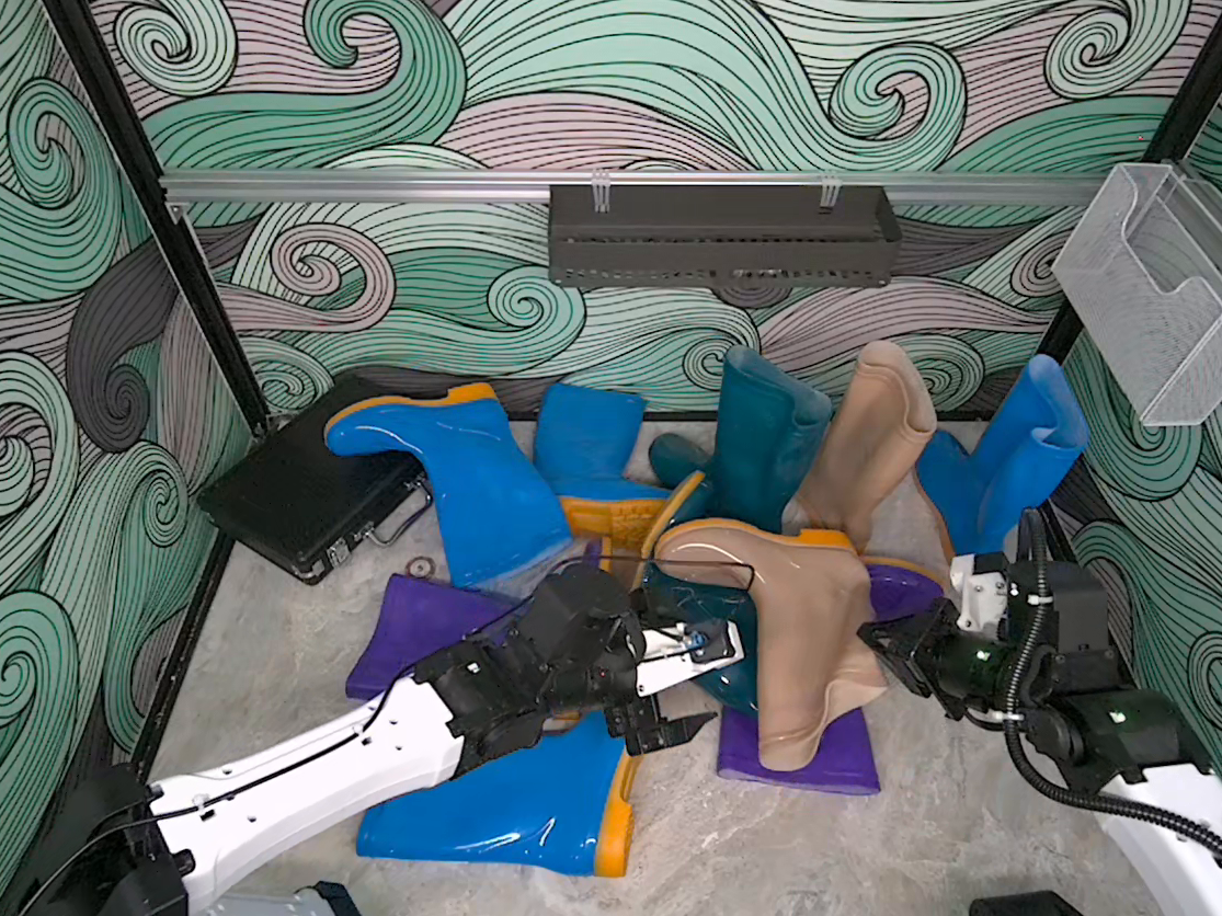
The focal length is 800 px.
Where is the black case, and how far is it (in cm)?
(310, 505), 108.1 cm
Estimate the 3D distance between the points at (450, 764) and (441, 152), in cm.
72.1
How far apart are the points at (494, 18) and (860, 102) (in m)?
0.419
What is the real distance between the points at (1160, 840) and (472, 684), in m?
0.439
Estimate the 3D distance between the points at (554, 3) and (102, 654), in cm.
86.9
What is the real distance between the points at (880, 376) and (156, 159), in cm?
89.7
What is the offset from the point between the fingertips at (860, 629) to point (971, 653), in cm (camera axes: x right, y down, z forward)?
5.0, -0.3, -12.4
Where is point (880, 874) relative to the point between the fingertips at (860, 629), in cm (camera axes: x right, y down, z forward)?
3.4, 25.9, 4.2
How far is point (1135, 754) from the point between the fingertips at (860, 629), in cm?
28.1
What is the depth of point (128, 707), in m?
0.942
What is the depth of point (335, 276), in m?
1.096
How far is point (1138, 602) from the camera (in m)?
1.007
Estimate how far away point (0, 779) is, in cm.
75.0
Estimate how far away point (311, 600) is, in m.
1.031
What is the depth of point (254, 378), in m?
1.216
